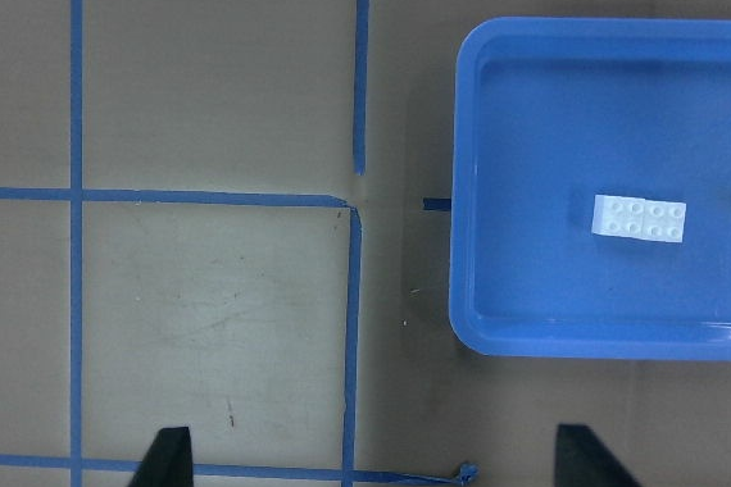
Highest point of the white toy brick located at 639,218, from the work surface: 22 mm
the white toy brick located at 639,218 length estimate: 68 mm
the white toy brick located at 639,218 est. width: 32 mm
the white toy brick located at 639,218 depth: 475 mm
